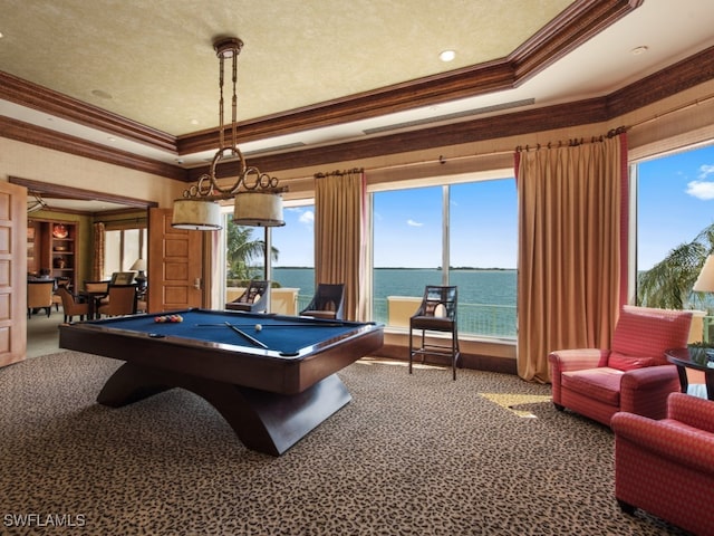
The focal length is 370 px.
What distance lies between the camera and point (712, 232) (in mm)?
3846

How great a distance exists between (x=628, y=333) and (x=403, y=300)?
3.50 meters

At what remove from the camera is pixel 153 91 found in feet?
13.6

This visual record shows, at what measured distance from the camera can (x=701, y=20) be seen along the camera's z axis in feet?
8.79

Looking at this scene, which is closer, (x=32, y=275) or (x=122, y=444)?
(x=122, y=444)

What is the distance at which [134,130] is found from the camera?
204 inches

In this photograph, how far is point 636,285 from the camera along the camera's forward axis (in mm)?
3857

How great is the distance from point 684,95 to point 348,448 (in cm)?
399

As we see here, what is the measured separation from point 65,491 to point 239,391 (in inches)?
39.9

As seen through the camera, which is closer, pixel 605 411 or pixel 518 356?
pixel 605 411

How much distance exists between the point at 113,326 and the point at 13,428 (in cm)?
94

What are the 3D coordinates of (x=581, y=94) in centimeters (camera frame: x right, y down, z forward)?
(231, -178, 384)

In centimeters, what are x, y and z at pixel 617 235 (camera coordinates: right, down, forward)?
(257, -32, 370)

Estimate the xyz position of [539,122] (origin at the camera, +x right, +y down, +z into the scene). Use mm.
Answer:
(2048, -1635, 4203)

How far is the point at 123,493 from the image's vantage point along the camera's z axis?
6.72ft

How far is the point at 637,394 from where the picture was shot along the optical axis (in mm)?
2502

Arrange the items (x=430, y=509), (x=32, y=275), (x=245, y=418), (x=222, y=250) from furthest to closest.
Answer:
(x=32, y=275)
(x=222, y=250)
(x=245, y=418)
(x=430, y=509)

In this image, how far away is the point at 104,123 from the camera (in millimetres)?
4828

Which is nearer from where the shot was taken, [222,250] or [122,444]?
[122,444]

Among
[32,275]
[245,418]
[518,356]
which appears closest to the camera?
[245,418]

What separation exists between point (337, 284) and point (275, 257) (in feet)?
5.04

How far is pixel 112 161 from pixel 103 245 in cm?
663

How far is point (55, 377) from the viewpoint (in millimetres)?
4082
